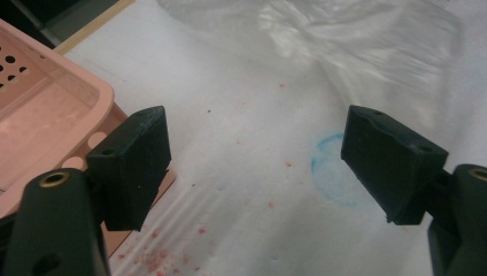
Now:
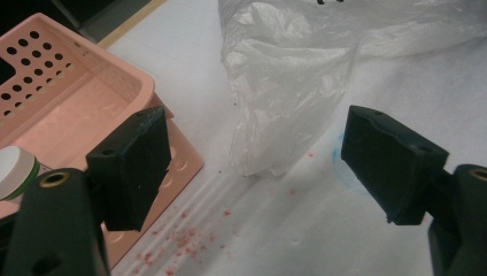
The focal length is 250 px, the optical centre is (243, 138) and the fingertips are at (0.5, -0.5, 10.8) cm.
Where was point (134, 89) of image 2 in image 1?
[94, 97]
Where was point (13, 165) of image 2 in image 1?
out of view
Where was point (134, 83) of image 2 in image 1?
[93, 92]
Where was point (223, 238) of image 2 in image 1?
[198, 259]
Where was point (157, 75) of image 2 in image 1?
[117, 84]
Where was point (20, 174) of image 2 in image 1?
out of view
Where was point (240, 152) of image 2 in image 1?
[215, 163]
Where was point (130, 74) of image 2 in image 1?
[87, 82]
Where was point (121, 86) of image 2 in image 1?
[82, 94]
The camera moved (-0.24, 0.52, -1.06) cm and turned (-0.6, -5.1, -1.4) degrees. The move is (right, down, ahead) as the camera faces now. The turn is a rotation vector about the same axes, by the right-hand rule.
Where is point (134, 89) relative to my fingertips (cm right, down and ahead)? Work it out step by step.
Match in image 1: (94, 97)
Lens distortion: small, but the point shifts too little to triangulate reliably
Depth: about 16.8 cm
Right of the camera = (x - centre x) * depth / focal length = (134 - 243) * 16.8 / 250 = -7.3 cm
Down from the camera = (y - centre y) * depth / focal length = (89 - 138) * 16.8 / 250 = -3.3 cm
Offset = (right, down, depth) - fingertips = (-7.3, -3.3, 16.8) - (0.5, -0.5, 10.8) = (-7.8, -2.8, 6.0) cm
If I closed now, would that point be between the fingertips? no
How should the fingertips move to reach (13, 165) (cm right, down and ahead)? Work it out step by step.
Match in image 1: out of view, so can't triangulate
Depth: about 17.7 cm
Right of the camera: about -16.5 cm
Down from the camera: about 1.9 cm
Offset = (right, down, depth) - fingertips = (-16.5, 1.9, 17.7) - (0.5, -0.5, 10.8) = (-17.0, 2.4, 6.9) cm
If I closed now, would that point be between the fingertips? no
